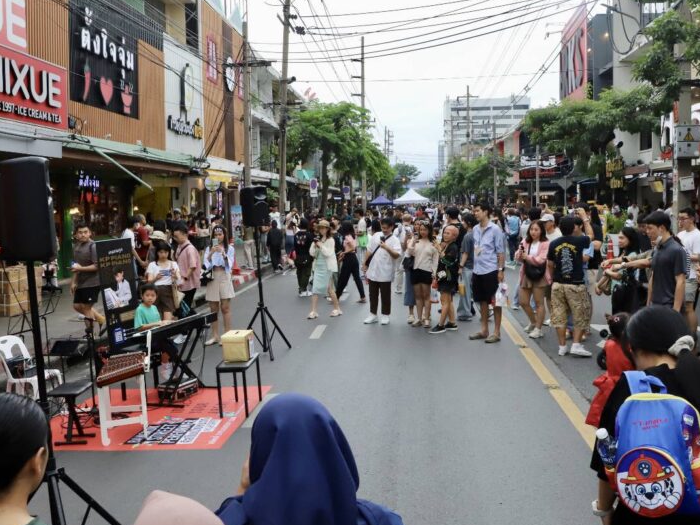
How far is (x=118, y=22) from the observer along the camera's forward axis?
796 inches

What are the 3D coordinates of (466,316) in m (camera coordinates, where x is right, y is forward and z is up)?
(2.02, 12.31, -0.93)

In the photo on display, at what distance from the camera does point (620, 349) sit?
4023 millimetres

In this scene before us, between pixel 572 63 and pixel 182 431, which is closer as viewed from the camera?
pixel 182 431

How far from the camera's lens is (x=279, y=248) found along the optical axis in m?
21.2

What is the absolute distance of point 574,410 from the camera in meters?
6.89

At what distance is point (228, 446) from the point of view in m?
6.11

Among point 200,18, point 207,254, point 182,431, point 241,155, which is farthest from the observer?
point 241,155

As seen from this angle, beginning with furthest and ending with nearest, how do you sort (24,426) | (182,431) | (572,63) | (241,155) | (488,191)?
(488,191) > (572,63) > (241,155) > (182,431) > (24,426)

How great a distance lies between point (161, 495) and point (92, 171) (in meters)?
19.9

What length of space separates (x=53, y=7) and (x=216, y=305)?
10.3 metres

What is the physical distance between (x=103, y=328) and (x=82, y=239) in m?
1.47

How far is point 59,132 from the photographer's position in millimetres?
13923

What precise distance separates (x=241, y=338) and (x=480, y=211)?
190 inches

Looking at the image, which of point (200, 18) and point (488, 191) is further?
point (488, 191)

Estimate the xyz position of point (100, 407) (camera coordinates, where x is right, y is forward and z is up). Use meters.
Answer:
(-2.23, 6.28, -1.29)

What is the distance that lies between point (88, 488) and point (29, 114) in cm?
1013

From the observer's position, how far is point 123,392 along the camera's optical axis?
7581 mm

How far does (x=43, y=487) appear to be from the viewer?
17.4 ft

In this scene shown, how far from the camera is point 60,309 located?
14.5m

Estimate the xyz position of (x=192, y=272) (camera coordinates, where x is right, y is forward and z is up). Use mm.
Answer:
(-2398, 10668, -150)

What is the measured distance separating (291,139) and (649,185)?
18.8 meters

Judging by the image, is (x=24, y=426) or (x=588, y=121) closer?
(x=24, y=426)
